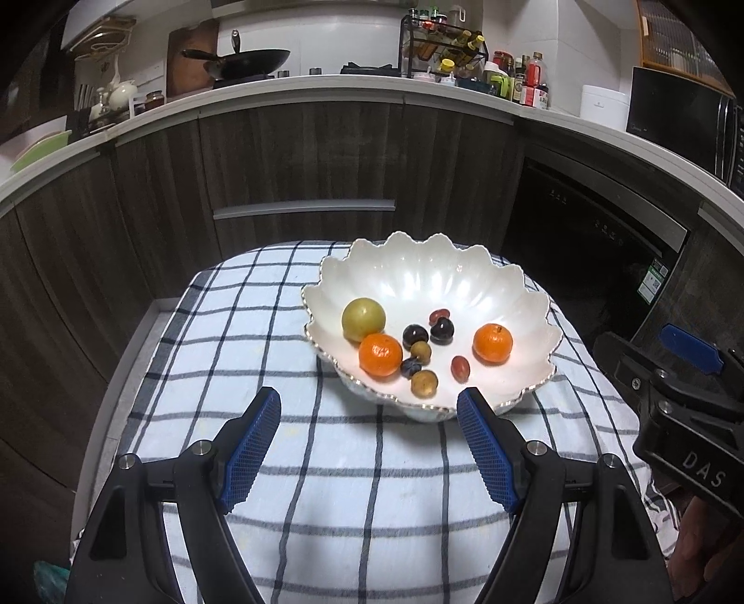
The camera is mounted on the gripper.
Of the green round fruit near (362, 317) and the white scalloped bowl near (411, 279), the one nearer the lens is the green round fruit.
